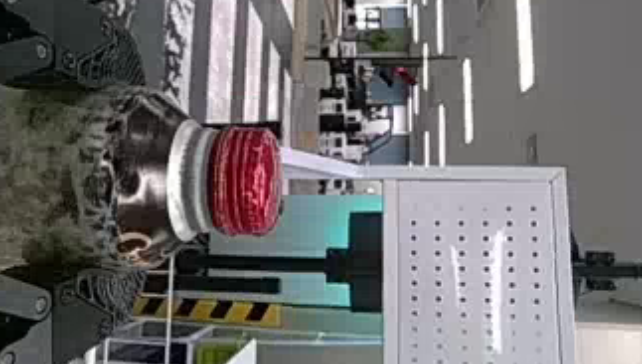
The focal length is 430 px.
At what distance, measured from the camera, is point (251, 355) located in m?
1.599

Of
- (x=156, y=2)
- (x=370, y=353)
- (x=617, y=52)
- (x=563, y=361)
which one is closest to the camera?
(x=563, y=361)

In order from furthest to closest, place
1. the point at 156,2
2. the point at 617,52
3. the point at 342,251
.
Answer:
the point at 617,52 → the point at 156,2 → the point at 342,251

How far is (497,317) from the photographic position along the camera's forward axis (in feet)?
1.480

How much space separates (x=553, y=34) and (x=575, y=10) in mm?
350

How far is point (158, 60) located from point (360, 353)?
197.2 cm

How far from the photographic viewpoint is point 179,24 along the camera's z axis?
9.224ft

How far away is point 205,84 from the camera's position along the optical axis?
3258 mm

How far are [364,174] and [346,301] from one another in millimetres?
1759

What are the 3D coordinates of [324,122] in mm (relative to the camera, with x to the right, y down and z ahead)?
(73, -1251, 9041)

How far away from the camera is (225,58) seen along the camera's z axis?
370.8 centimetres

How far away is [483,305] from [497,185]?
0.412 feet

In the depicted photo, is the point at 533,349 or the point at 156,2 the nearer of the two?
the point at 533,349

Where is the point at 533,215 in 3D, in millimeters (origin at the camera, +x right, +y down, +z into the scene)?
(220, 35, 455)

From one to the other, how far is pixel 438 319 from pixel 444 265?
2.21 inches

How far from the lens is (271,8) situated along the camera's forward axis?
5444mm

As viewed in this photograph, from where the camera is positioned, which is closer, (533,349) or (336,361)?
(533,349)

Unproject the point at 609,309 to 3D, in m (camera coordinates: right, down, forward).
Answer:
(1.456, 0.644, 2.239)

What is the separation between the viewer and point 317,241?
2184 millimetres

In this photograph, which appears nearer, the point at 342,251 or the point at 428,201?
the point at 428,201

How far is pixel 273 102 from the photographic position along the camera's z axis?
216.77 inches

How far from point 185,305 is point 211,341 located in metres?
0.427

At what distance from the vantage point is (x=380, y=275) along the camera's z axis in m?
1.360
